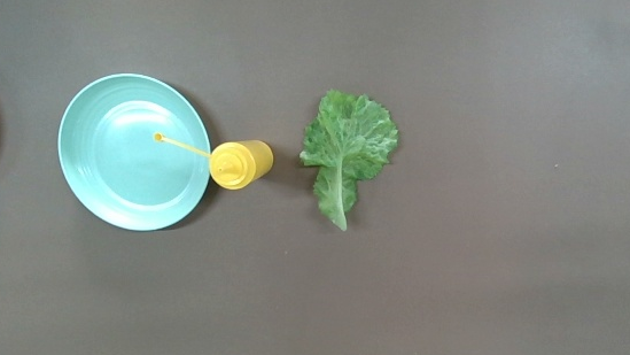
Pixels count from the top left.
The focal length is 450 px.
Could you tell me the width of the mint-green plate?
A) 6.6in B) 4.6in C) 9.5in D) 3.2in
Answer: A) 6.6in
Quick one: depth of the green lettuce leaf?
A) 22.3in B) 50.6in C) 33.6in
Answer: A) 22.3in
Measure the yellow squeeze bottle at (239, 164) to the green lettuce leaf at (348, 153), straight line.
A) 6.6in B) 11.4in
Answer: A) 6.6in
Of the two, the mint-green plate and the yellow squeeze bottle, which is closest to the camera?
A) the mint-green plate B) the yellow squeeze bottle
Answer: B) the yellow squeeze bottle
